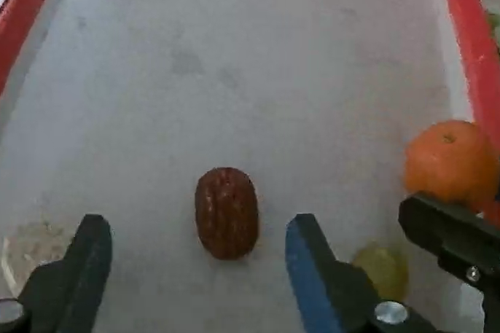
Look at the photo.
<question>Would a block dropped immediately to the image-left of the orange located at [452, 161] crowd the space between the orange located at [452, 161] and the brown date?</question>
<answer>yes</answer>
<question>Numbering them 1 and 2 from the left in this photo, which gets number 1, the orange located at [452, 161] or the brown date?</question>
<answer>the brown date</answer>
